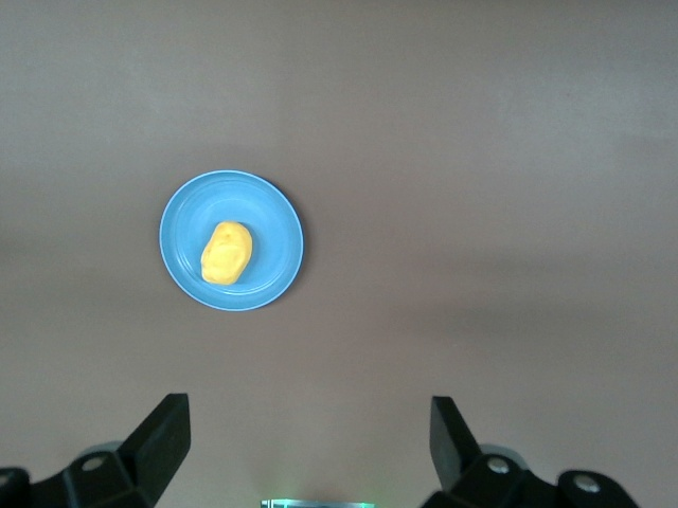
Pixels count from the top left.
Need depth of the surface at column 590, row 403 from the camera.
Options: 108.2 cm | 180.2 cm | 300.0 cm | 65.0 cm
-> 65.0 cm
What is the depth value of the plate @ column 184, row 228?
Options: 58.1 cm | 273.8 cm | 163.3 cm | 97.4 cm
-> 58.1 cm
How far back from the lens is the surface at column 627, row 16?
Options: 52.4 cm | 28.6 cm | 96.0 cm | 15.6 cm
-> 52.4 cm
The surface at column 359, row 429 vs the potato @ column 228, row 253: how much deeper into the scene is the first?
Options: 17.6 cm | 4.8 cm | 7.4 cm | 11.4 cm
-> 11.4 cm
How far is the surface at column 296, row 289 from where the picture was taken?
Options: 60.8 cm | 202.0 cm | 135.4 cm | 90.8 cm
-> 60.8 cm
Say whether the surface at column 642, row 185 is located less than 40 cm from the camera that shot this.
Options: Yes | No
-> No
Camera-to-surface at column 130, row 105 range?
Options: 13.4 cm | 54.9 cm | 27.1 cm | 6.6 cm
-> 54.9 cm
